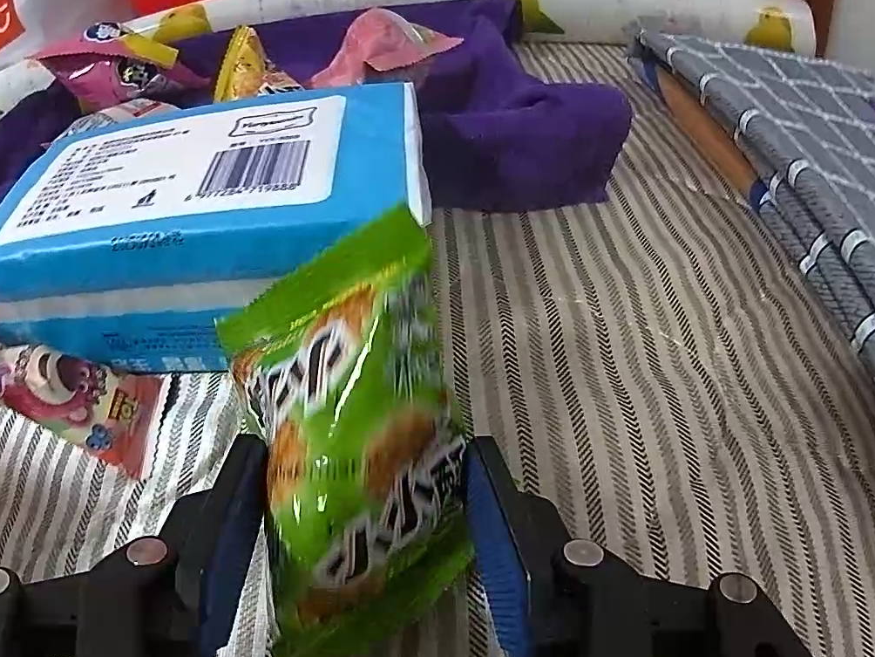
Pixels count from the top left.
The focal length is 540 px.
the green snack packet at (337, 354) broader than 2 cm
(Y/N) Y
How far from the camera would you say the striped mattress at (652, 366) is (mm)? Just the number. 151
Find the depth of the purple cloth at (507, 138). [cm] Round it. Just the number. 19
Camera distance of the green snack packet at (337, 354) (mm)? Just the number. 102
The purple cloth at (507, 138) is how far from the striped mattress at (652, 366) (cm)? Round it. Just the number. 10
